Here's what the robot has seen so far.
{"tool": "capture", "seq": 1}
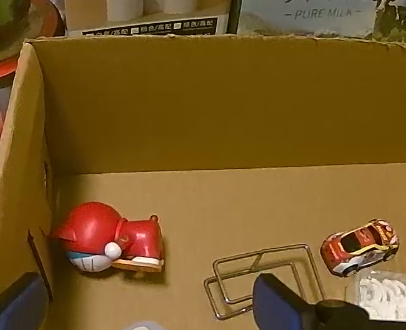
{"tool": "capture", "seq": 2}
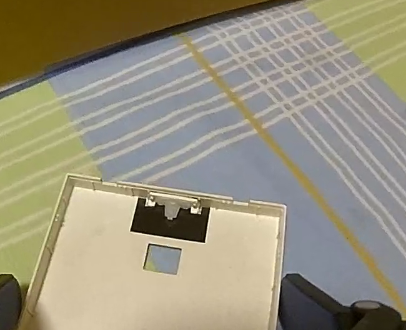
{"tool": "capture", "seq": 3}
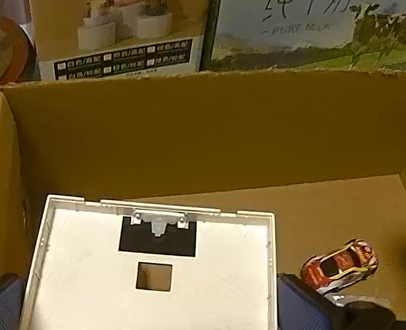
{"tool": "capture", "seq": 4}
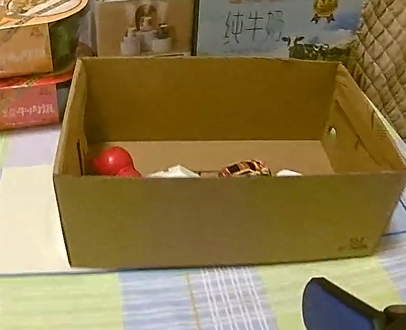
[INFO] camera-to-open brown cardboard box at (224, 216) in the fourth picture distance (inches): 16.8
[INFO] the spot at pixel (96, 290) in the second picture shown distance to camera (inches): 6.2
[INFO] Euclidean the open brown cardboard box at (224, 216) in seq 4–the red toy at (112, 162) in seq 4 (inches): 6.8
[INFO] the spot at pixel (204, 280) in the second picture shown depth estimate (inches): 6.5
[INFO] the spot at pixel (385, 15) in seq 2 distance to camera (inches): 10.0
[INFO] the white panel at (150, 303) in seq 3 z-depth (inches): 6.0
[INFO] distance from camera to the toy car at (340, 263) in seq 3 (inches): 13.0
